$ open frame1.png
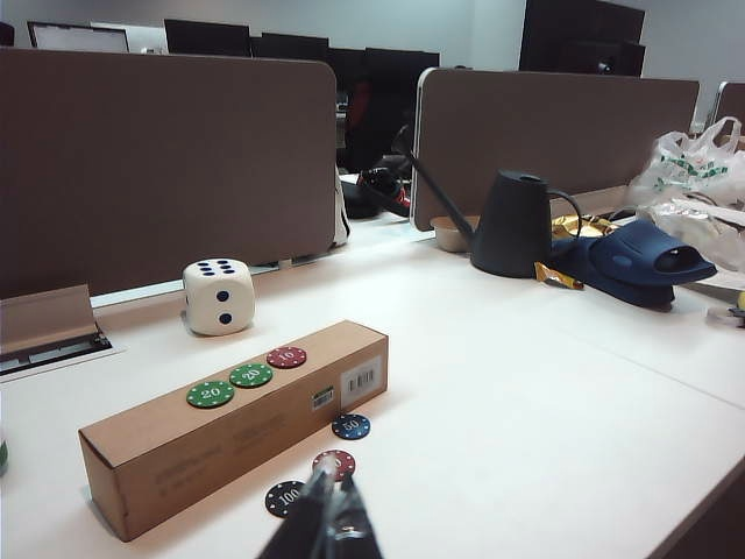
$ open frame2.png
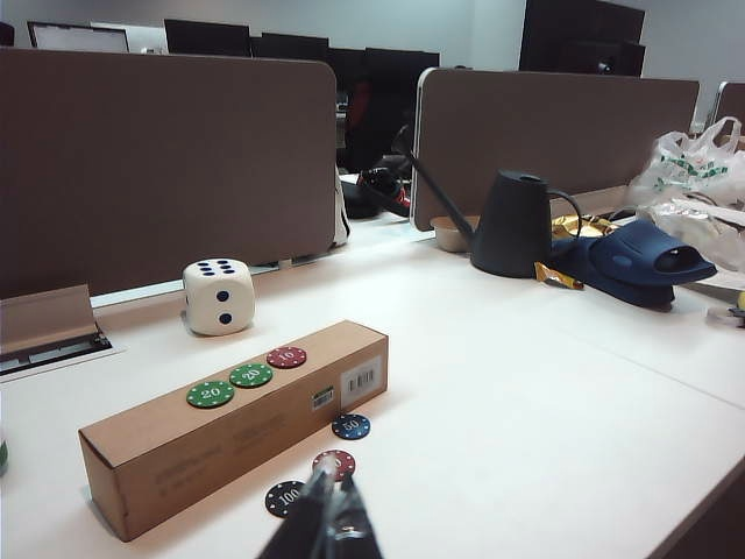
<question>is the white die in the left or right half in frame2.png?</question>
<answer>left</answer>
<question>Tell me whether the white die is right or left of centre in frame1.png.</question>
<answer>left</answer>
